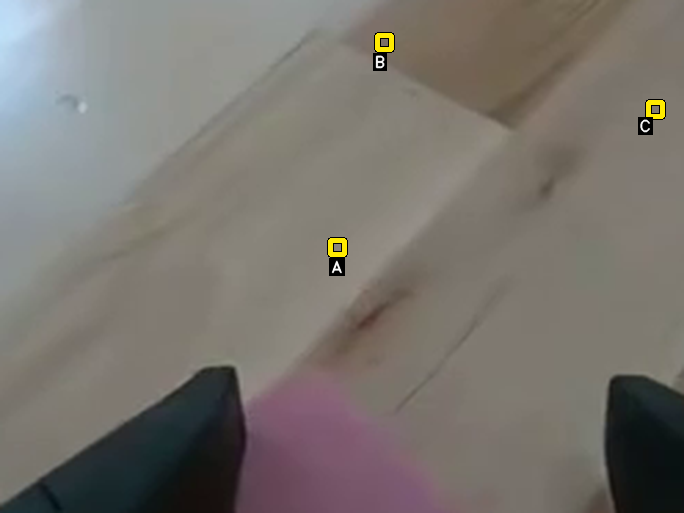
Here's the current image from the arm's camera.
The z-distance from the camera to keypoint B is 140 millimeters.
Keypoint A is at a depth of 121 millimeters.
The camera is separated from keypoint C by 129 millimeters.
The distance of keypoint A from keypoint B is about 38 millimeters.
